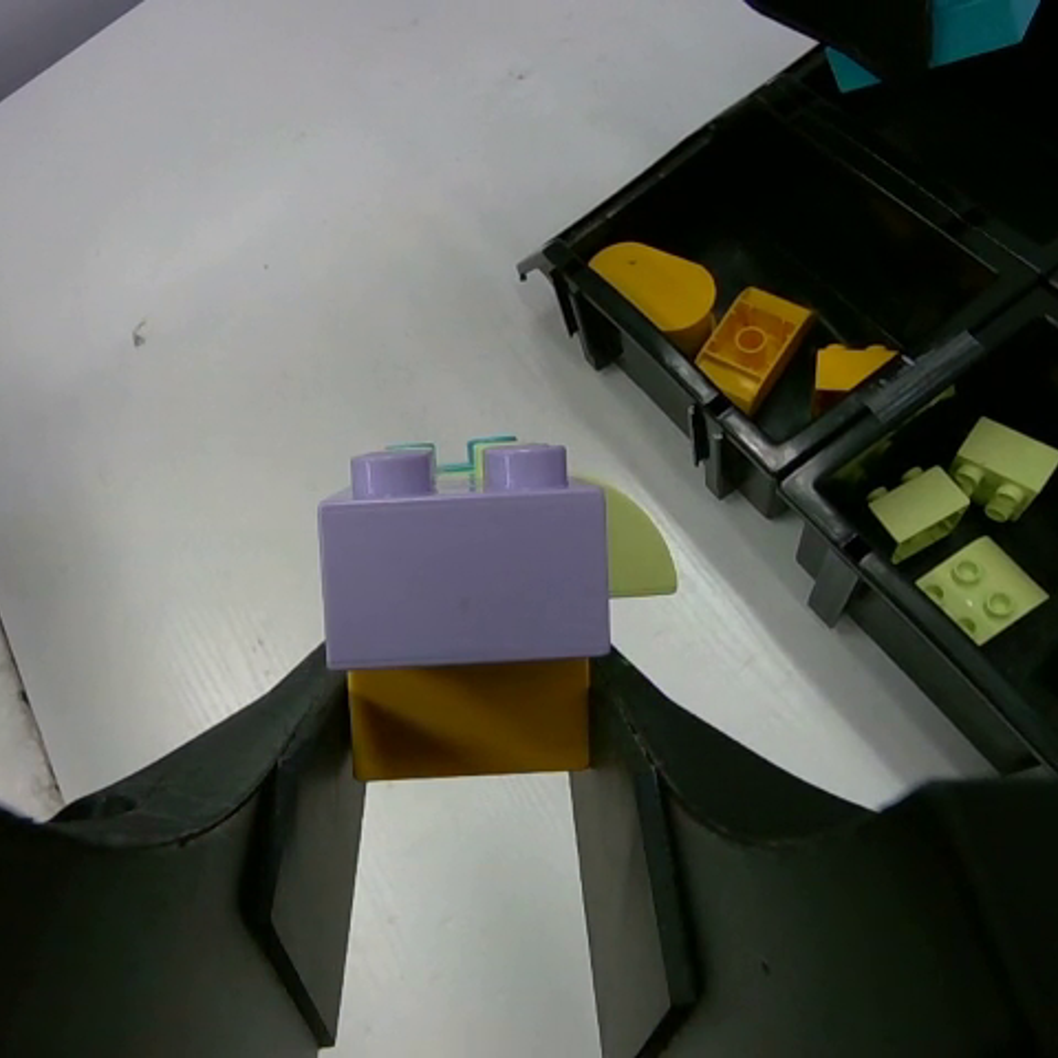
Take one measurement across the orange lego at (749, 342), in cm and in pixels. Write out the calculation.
Real span: about 3.5 cm
Opposite edges: (721, 324), (785, 366)
Span in pixels = sqrt((785 - 721)^2 + (366 - 324)^2) = 77 px
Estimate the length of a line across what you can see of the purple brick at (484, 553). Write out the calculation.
Real span: about 3.2 cm
Opposite edges: (323, 562), (605, 548)
Span in pixels = sqrt((605 - 323)^2 + (562 - 548)^2) = 282 px
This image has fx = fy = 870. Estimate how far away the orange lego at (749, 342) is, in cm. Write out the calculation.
Distance from the camera = focal length * real span / span in pixels = 870 * 3.5 / 77 = 39.5 cm
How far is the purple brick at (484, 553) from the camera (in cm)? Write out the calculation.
Distance from the camera = focal length * real span / span in pixels = 870 * 3.2 / 282 = 9.9 cm
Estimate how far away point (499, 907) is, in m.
0.347
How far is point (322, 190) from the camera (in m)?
0.518
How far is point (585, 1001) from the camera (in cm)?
32.7
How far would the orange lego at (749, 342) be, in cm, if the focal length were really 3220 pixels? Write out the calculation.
Distance from the camera = focal length * real span / span in pixels = 3220 * 3.5 / 77 = 146.4 cm
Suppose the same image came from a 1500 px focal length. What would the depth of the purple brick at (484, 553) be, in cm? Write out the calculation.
Distance from the camera = focal length * real span / span in pixels = 1500 * 3.2 / 282 = 17.0 cm
